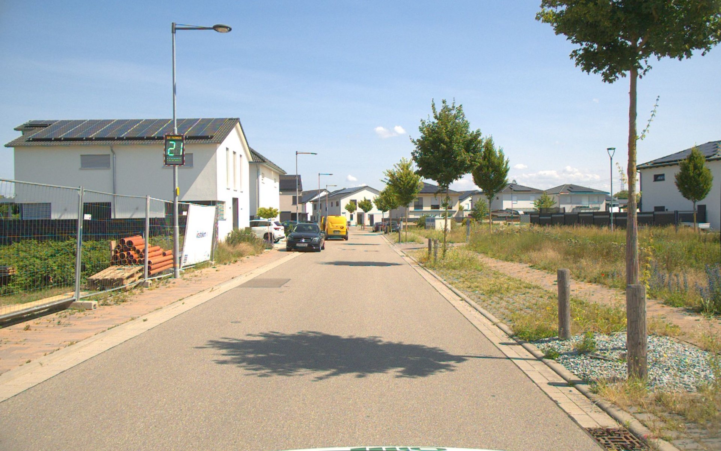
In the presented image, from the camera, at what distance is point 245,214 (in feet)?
134

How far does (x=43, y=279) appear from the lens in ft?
84.0

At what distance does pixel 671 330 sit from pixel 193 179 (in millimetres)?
28869

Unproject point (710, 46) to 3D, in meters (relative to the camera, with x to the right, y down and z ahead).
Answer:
(3.66, -1.78, 6.45)

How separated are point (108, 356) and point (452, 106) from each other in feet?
56.9

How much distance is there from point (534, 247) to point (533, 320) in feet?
46.8

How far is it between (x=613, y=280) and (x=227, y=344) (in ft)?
29.9

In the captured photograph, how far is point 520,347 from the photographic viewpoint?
25.1 ft

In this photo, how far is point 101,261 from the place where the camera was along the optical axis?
26.1 meters

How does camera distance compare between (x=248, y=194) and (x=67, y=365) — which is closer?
(x=67, y=365)

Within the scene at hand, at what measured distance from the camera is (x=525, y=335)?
8.02m

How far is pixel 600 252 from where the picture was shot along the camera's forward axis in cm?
1784

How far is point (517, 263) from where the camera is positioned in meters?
20.7

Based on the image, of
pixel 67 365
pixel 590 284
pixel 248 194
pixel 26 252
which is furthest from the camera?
pixel 248 194

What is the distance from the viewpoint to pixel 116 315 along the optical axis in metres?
9.83

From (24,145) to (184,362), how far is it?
103 ft

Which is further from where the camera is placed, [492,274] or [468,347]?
[492,274]

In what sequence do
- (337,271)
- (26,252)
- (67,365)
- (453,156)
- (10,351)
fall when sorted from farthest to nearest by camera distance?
(26,252) → (453,156) → (337,271) → (10,351) → (67,365)

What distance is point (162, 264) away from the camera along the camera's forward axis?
14.9 meters

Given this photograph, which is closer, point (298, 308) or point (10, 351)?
point (10, 351)

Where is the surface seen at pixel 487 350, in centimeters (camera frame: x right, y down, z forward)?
(147, 148, 734)

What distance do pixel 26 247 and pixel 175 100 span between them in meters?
17.8

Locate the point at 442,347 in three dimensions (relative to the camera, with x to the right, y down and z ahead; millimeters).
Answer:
(936, 1479, 7508)
